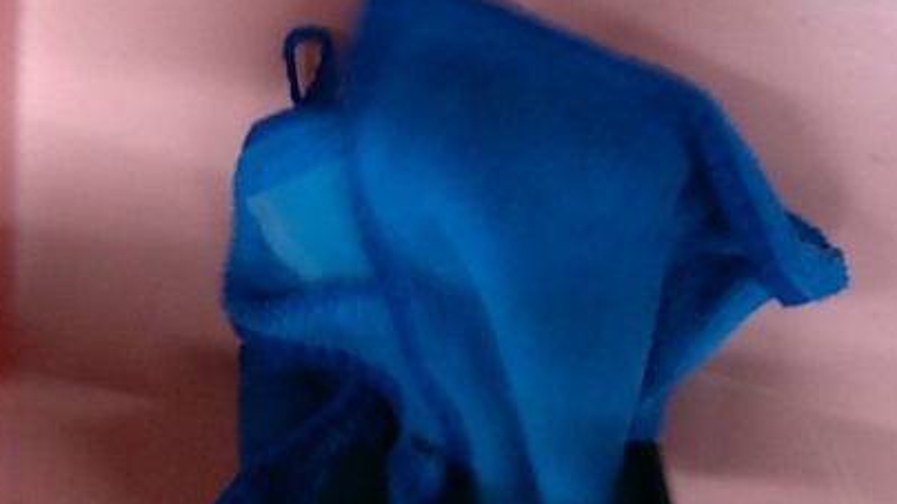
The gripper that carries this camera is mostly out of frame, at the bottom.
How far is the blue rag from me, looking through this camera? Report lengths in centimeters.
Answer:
Roughly 13.4 cm from the viewpoint.
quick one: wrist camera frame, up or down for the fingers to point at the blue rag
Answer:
Looks like up.
